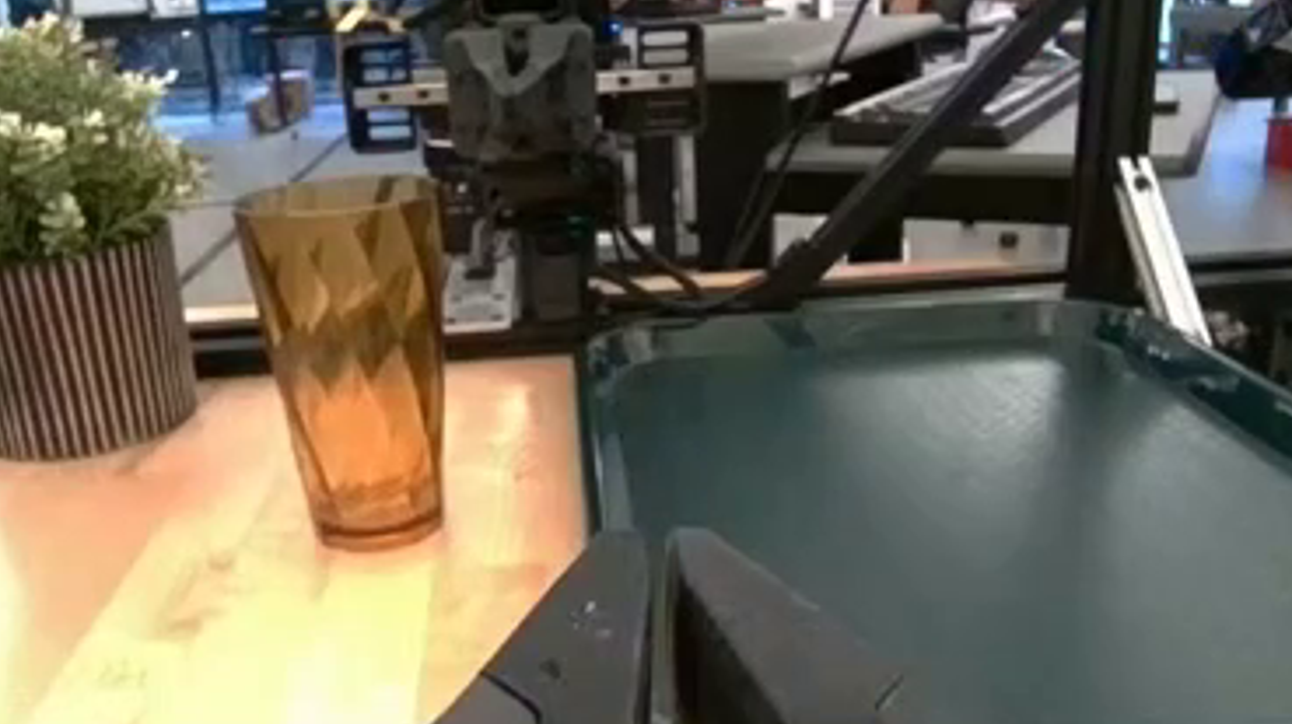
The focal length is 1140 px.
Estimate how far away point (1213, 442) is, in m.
0.55
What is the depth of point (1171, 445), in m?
0.55
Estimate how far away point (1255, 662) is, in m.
0.38
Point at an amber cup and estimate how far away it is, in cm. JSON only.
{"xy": [341, 236], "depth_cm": 46.1}
